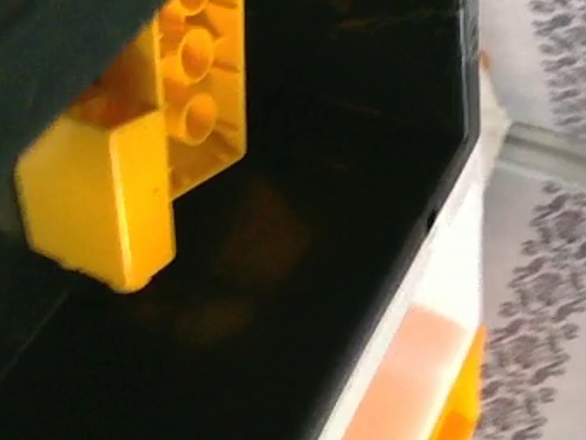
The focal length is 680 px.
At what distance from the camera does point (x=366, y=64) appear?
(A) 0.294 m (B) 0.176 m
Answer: B
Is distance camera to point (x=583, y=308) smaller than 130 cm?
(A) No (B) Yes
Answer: B
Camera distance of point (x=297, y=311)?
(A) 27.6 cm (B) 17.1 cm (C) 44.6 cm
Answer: B
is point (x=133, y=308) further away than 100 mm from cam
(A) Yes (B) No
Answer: A
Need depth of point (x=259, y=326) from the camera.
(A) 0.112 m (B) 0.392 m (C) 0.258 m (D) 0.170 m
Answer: D
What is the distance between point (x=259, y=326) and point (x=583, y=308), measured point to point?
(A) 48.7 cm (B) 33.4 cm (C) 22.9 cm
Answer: A
